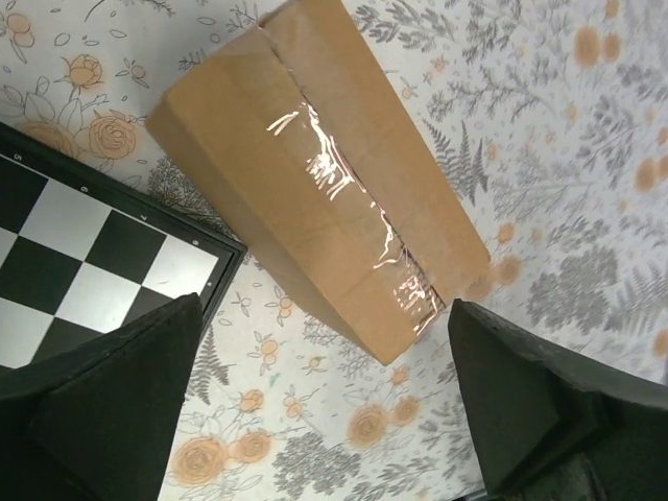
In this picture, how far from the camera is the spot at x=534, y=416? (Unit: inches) Around 3.5 in
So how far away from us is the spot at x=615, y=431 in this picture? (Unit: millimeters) Around 64 mm
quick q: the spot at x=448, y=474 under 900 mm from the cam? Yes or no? Yes
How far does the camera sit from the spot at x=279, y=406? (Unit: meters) Around 0.358 m
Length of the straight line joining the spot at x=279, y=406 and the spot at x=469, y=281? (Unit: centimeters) Around 18.8 cm
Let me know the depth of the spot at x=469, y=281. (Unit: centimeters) Around 26.3 cm
